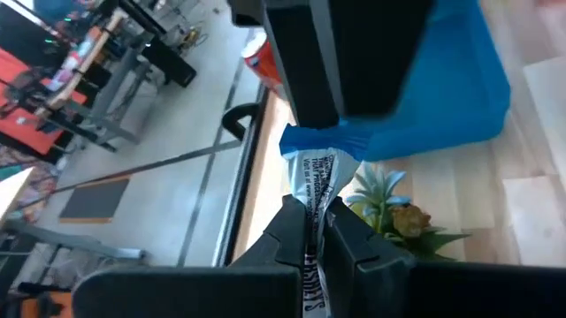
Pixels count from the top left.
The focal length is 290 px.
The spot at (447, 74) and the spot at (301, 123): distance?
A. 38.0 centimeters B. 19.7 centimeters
A. 38.0 centimeters
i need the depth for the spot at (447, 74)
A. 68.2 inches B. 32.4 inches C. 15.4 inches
C. 15.4 inches
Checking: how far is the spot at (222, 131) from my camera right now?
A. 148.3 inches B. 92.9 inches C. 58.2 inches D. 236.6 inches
B. 92.9 inches
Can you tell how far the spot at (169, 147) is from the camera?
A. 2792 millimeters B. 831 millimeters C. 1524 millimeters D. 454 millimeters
A. 2792 millimeters
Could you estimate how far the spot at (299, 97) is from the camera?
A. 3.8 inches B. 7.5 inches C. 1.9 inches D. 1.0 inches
A. 3.8 inches
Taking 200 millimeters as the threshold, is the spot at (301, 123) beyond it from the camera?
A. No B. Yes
A. No
